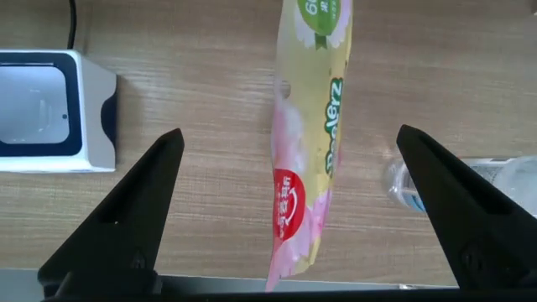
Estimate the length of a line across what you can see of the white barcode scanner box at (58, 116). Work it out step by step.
Physical size: about 10.7 cm
Edge pixels: (58, 50), (58, 172)
Size in pixels = 172 - 50 = 122 px
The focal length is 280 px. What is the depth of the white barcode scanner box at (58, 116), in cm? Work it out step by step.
Distance = focal length * physical size / size in pixels = 280 * 10.7 / 122 = 24.6 cm
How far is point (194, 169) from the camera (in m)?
0.30
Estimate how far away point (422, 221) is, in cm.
31.5
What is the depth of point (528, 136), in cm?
32.5
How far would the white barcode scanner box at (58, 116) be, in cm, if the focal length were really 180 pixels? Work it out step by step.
Distance = focal length * physical size / size in pixels = 180 * 10.7 / 122 = 15.8 cm
